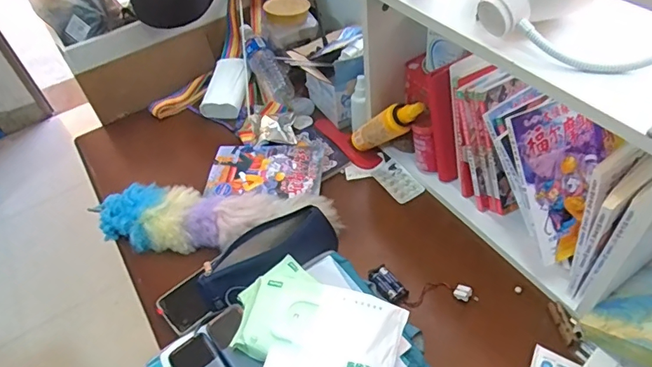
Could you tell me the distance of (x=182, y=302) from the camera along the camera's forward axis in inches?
27.55

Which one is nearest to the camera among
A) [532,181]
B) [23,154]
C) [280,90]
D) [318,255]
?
[532,181]

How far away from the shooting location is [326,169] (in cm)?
85.5

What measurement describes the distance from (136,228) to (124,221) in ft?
0.09

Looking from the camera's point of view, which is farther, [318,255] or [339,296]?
[318,255]

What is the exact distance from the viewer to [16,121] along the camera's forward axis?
2.36 meters

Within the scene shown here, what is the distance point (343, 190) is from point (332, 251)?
158mm

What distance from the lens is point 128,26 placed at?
942mm

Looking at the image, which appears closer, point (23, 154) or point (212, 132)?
point (212, 132)

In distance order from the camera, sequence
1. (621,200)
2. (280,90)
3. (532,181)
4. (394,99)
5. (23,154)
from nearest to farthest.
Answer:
(621,200)
(532,181)
(394,99)
(280,90)
(23,154)

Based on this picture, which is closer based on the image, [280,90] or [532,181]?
[532,181]

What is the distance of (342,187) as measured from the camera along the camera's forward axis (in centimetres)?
84.4

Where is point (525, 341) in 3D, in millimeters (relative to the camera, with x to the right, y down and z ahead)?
(268, 212, 620)

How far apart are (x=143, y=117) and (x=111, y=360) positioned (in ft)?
3.01

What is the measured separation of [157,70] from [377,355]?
79.3cm

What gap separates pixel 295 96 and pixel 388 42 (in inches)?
11.46

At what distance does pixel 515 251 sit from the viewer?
0.70m

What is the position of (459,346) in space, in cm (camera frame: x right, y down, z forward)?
(18.1, 22.2, 63.0)

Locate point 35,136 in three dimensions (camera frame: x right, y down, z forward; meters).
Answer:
(-1.408, -0.226, 2.240)

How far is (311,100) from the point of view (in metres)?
1.01

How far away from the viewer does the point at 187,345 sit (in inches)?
23.47

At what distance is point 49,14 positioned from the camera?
917 mm

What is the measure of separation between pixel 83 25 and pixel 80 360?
1.12 metres
